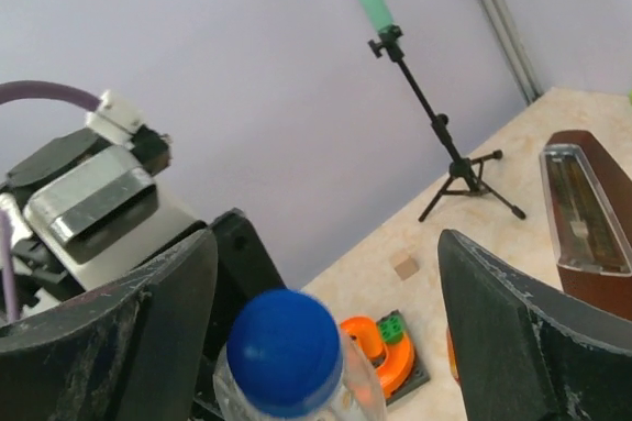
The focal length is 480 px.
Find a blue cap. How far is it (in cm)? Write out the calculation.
Location: (284, 341)
Endpoints: (252, 300), (320, 406)
Size in pixels = √((320 − 252)² + (406 − 300)²) = 126 px
Real size ≈ 3.2 cm
Depth = focal length × real size ÷ size in pixels = 480 × 3.2 ÷ 126 = 12.2 cm
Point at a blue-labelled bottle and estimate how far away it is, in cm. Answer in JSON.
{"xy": [297, 381], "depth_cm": 11.6}
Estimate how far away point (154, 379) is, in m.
0.10
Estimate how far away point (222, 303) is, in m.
0.23
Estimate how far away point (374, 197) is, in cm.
93.2
